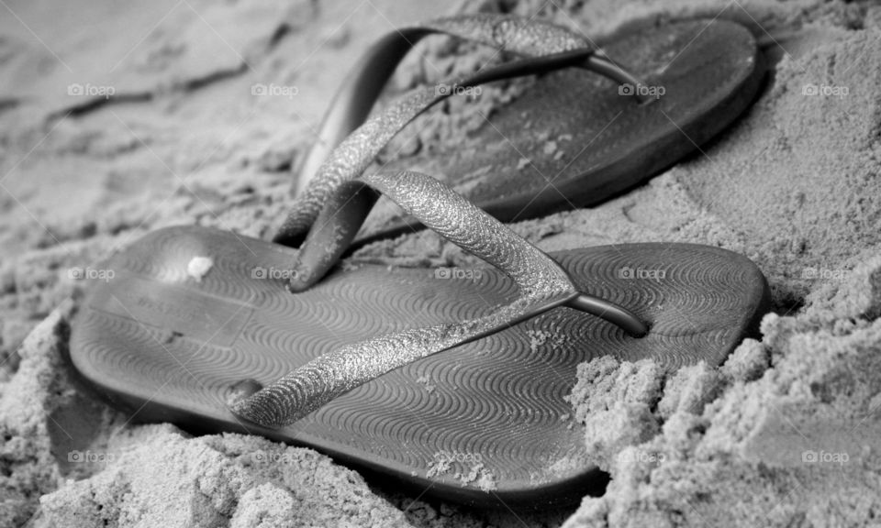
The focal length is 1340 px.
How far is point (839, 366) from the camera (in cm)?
38.6
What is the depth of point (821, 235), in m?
0.464
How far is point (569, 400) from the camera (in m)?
0.436
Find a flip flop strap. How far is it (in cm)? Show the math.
Position in the image: (386, 126)
Edges: (273, 239), (554, 25)
Span in the image = √((554 - 273)² + (239 - 25)²) = 353 px
Physical span ≈ 14.3 cm
Depth = focal length × physical span / span in the image = 1340 × 14.3 / 353 = 54.3 cm
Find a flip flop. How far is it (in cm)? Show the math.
Position in the image: (400, 333)
Edges: (75, 333), (741, 338)
Span in the image = √((741 - 75)² + (338 - 333)²) = 666 px
Physical span ≈ 22.9 cm
Depth = focal length × physical span / span in the image = 1340 × 22.9 / 666 = 46.1 cm
